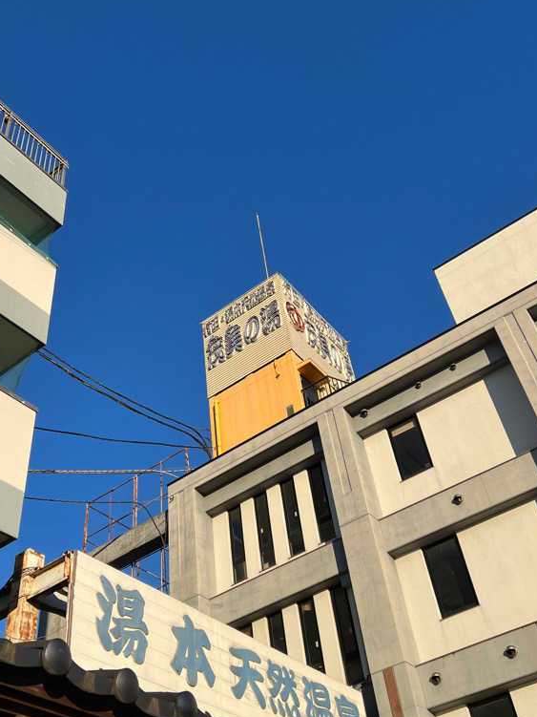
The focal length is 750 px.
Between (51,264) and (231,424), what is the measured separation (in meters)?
13.4

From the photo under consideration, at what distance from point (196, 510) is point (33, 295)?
11363 millimetres

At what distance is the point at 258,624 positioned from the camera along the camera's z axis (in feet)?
76.0

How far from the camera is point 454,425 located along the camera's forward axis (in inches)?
891

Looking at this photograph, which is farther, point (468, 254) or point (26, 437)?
point (468, 254)

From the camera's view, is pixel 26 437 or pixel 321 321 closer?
pixel 26 437

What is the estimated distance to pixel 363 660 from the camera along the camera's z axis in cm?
2014

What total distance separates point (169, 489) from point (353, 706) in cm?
1130

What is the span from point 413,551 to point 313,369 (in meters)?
10.9

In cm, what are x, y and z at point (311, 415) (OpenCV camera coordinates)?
(143, 192, 2510)

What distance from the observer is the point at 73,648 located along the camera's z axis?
1205 centimetres

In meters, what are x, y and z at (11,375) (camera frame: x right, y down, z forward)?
(-5.75, 0.39, 16.55)

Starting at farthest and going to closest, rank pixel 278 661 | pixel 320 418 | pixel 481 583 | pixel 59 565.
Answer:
pixel 320 418
pixel 481 583
pixel 278 661
pixel 59 565

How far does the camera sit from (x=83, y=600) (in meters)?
12.9

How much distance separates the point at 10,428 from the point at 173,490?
12554 millimetres

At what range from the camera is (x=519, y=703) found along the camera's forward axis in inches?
706

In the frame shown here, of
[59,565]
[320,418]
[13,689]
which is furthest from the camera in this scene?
[320,418]

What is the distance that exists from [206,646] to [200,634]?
0.27 meters

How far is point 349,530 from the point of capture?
21.9 metres

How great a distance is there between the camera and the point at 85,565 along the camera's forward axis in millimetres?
13311

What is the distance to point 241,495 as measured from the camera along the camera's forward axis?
26.0 m

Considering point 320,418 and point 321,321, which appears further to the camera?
point 321,321

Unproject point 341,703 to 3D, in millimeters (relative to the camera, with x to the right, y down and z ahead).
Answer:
(1751, 8237, 17920)
